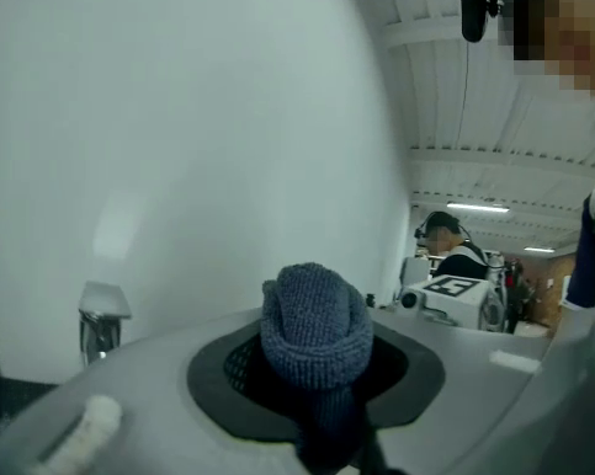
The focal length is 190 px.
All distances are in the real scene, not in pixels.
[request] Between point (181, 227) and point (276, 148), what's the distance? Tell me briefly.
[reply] I get 24.8 centimeters.
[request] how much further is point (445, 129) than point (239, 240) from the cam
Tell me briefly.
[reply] 132.3 centimeters farther.
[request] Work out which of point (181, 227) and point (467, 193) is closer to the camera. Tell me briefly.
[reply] The closer one is point (181, 227).
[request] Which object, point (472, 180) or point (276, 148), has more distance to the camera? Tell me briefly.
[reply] Point (472, 180) is deeper.
